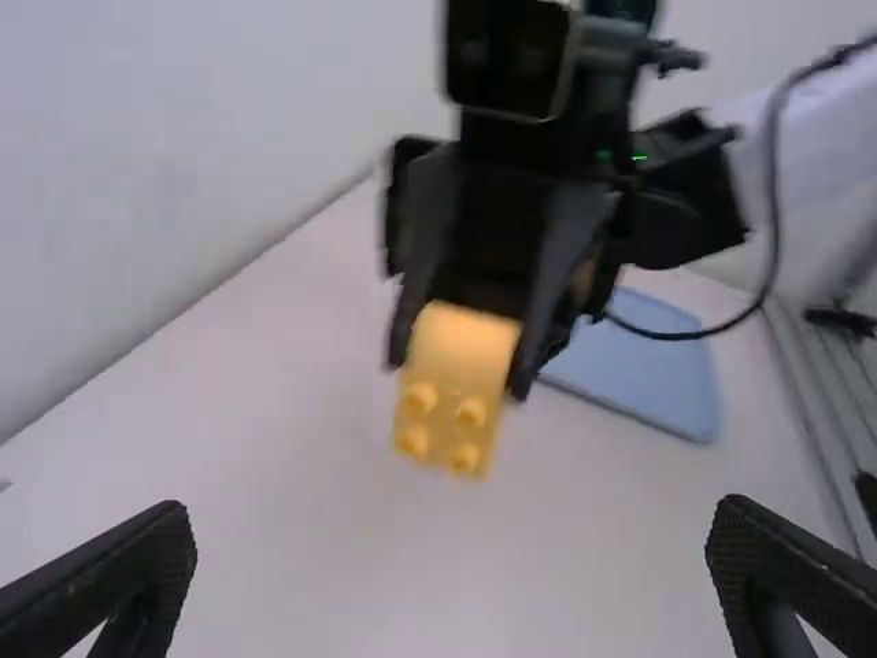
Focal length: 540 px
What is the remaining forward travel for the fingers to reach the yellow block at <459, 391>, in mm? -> 62 mm
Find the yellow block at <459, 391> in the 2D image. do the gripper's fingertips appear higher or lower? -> lower
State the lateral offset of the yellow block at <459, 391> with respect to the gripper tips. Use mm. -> 2 mm to the right
